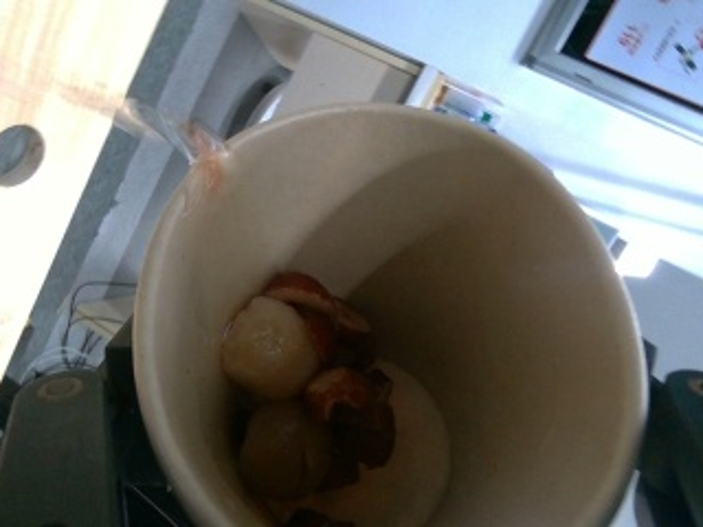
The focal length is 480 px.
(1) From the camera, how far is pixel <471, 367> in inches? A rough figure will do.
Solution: Pixel <471, 367> sits 5 in from the camera.
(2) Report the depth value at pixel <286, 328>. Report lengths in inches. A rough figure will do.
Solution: Pixel <286, 328> is at a depth of 4 in.
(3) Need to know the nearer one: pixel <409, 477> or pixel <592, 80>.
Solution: Between pixel <592, 80> and pixel <409, 477>, the nearer to the camera turns out to be pixel <409, 477>.
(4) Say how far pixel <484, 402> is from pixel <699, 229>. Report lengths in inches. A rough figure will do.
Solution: A straight line from pixel <484, 402> to pixel <699, 229> would be 70 in long.
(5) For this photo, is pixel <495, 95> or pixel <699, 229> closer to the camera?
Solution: Of pixel <495, 95> and pixel <699, 229>, the shallower in depth is pixel <495, 95>.
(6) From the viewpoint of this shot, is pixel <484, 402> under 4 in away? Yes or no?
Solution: no
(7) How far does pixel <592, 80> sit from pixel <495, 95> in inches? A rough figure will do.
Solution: Measured in 3D, the distance from pixel <495, 95> to pixel <592, 80> is 9 in.
